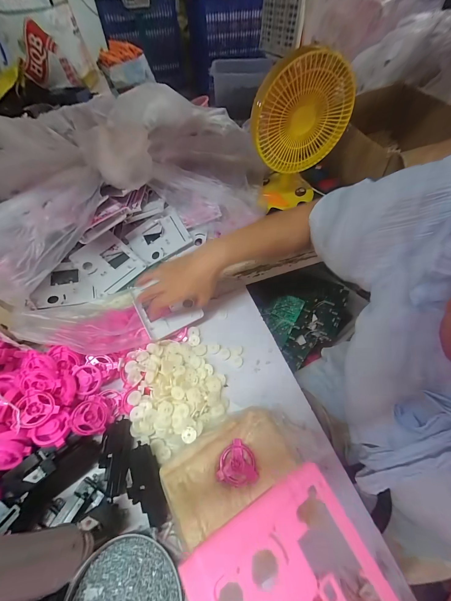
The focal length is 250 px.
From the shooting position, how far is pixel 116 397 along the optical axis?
42.2 centimetres

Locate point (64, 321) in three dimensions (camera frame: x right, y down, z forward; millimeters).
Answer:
(-289, 38, 440)

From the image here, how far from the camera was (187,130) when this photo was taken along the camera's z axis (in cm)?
61.6

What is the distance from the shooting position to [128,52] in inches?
56.71

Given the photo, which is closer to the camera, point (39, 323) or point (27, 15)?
point (39, 323)

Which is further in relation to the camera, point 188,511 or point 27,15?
point 27,15

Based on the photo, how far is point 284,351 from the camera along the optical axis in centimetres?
68.4

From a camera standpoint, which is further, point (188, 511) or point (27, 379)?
point (27, 379)

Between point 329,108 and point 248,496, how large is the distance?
28.40 inches

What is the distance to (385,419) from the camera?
11.49 inches

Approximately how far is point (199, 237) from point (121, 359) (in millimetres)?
332

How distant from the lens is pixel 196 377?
17.28 inches

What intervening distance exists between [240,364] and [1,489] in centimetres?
37.0

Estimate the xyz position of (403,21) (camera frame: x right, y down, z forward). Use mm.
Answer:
(651, -1023, 898)

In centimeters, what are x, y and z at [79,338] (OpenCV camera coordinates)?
(-26.2, 6.8, 43.8)

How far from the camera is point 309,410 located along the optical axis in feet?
1.335

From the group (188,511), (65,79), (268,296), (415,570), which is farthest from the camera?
(65,79)

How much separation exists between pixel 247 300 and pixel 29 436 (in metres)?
0.427

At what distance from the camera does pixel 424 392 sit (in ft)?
0.808

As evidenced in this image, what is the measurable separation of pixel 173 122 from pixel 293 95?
30.2 centimetres

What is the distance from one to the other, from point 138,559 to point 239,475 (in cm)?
15.5

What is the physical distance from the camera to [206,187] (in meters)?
0.590

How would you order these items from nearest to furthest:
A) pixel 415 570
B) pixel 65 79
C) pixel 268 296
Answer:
pixel 415 570 < pixel 268 296 < pixel 65 79
